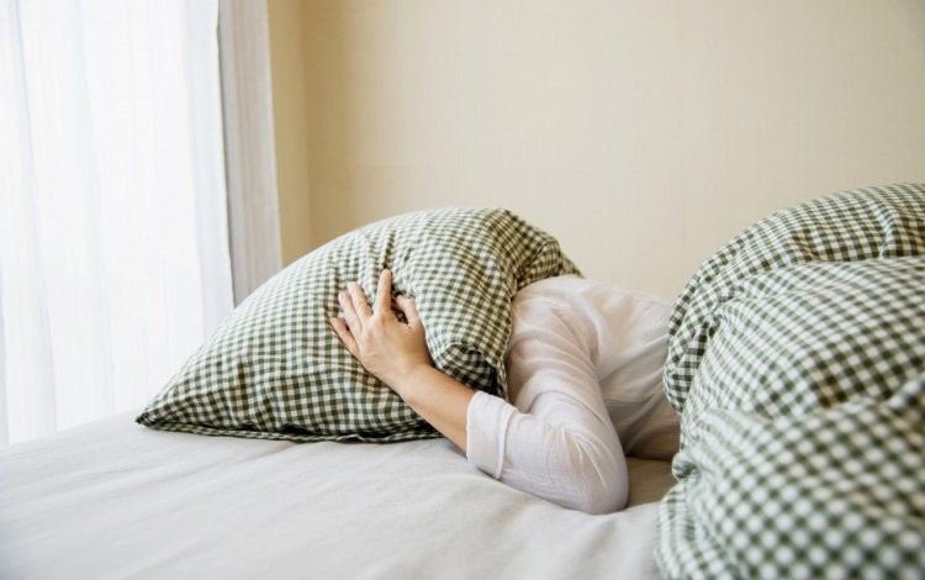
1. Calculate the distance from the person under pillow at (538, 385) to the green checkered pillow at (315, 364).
28 centimeters
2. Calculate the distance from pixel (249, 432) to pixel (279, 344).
12 centimeters
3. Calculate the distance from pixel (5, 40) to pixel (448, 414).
105 centimeters
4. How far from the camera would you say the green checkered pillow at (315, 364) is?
138 centimeters
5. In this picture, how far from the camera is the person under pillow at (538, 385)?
133 centimeters
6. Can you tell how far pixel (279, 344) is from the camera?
139 centimeters
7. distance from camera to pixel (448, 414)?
133 centimeters
